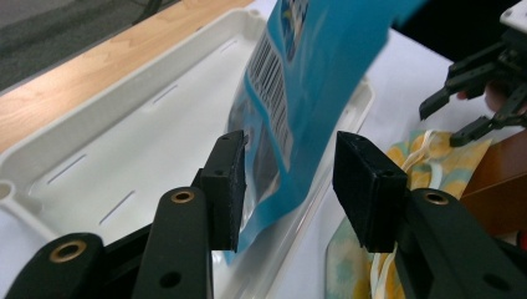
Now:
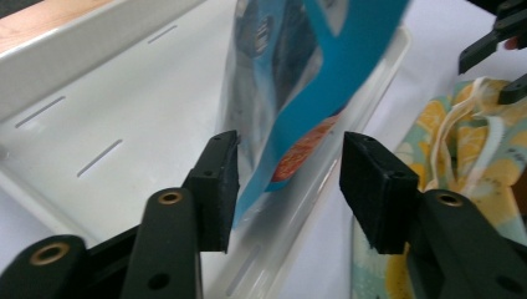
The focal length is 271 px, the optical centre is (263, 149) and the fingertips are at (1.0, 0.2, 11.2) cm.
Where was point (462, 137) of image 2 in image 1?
[413, 181]
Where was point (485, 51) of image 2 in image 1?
[440, 102]
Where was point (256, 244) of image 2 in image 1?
[247, 277]
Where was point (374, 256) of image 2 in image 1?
[343, 283]
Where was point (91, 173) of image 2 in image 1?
[110, 221]
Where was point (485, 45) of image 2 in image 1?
[439, 98]
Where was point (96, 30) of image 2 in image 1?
[112, 99]
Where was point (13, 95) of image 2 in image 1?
[44, 156]
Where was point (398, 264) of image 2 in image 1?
[362, 289]
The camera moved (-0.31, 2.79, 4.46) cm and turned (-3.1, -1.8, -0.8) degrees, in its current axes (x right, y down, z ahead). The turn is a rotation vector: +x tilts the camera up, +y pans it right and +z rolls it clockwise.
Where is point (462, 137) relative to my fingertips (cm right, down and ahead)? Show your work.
Same point in image 1: (413, 181)
Lens distortion: small
Without the rotation = (413, 181) rotated by (3.1, 1.8, 0.8) degrees = (423, 169)
Shift in x = 423 - 462 = -39 px
Pixels from centre = 423 - 263 = 160 px
Depth = (focal length · move right - pixels from centre · move ahead) / shift = (271 · (-0.31) - 160 · 4.46) / (-39) = (-84.01 - 713.6) / (-39) = -797.61 / (-39) = 20.5 cm
Right of the camera ≈ 15.3 cm
Down from the camera ≈ -0.9 cm
Offset = (right, down, depth) - fingertips = (15.3, -0.9, 20.5) - (1.0, 0.2, 11.2) = (14.3, -1.1, 9.3) cm
Would closing now pinch that exact spot? no
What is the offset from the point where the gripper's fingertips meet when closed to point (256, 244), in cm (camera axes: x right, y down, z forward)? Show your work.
Same point in image 1: (247, 277)
Lens distortion: small, but the point shifts too little to triangulate reliably
Depth by eye ≈ 17.7 cm
Right of the camera = (x - centre x) · depth / focal length = (256 - 263) · 17.7 / 271 = -0.5 cm
Down from the camera = (y - centre y) · depth / focal length = (244 - 149) · 17.7 / 271 = 6.2 cm
Offset = (right, down, depth) - fingertips = (-0.5, 6.2, 17.7) - (1.0, 0.2, 11.2) = (-1.5, 6.0, 6.5) cm
Would closing now pinch that exact spot? no
